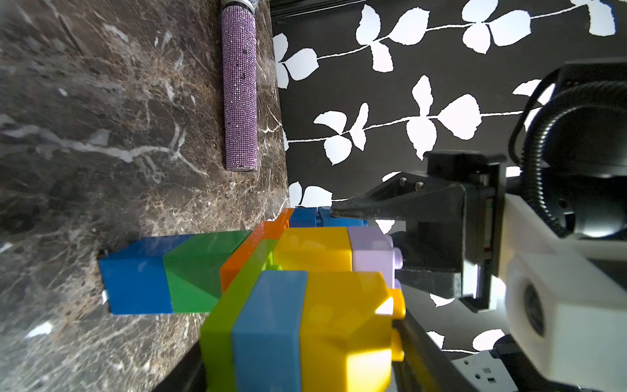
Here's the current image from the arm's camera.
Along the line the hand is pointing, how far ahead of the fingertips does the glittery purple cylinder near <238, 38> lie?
24.5 centimetres
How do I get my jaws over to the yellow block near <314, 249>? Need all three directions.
Right 0.3 centimetres, up 1.7 centimetres and forward 1.9 centimetres
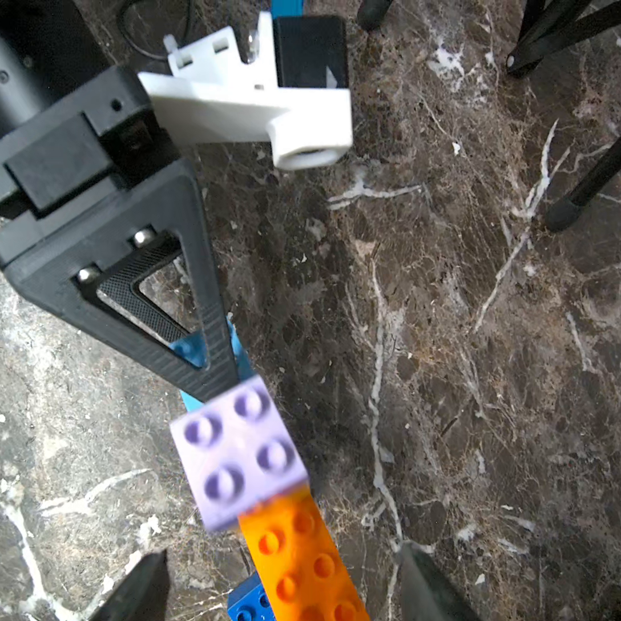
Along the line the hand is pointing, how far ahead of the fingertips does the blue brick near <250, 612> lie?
8.1 centimetres
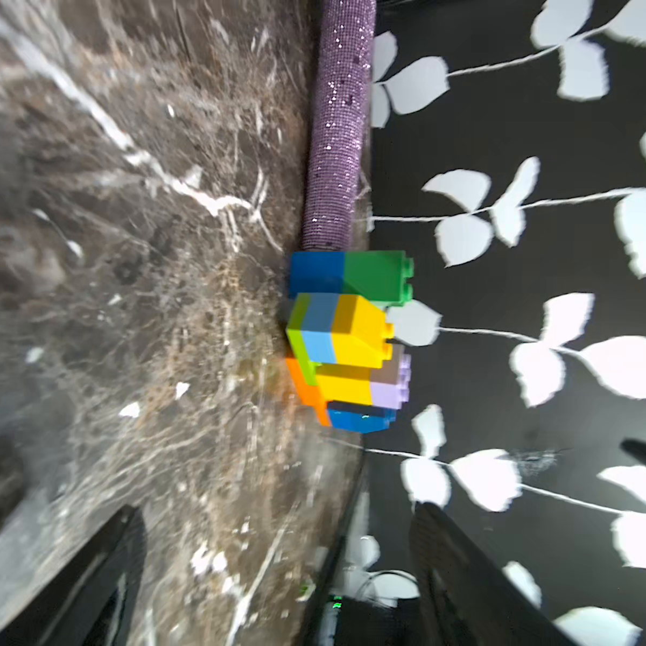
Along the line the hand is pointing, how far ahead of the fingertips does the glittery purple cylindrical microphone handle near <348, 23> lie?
26.4 centimetres
